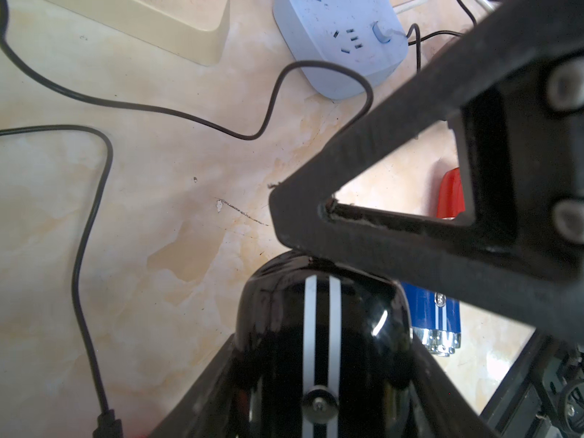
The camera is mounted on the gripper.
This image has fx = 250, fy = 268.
| closer to viewer the black shaver seen at (x=320, y=311) vs point (x=64, y=91) | The black shaver seen at (x=320, y=311). |
| depth of point (x=34, y=206) | 13.6 cm. |
| point (x=162, y=69) depth from viewpoint | 16.6 cm. |
| more remote of point (x=246, y=334) and point (x=233, y=70) | Point (x=233, y=70). |
| depth of point (x=349, y=75) | 17.3 cm. |
| camera-to-point (x=322, y=107) distance | 19.7 cm. |
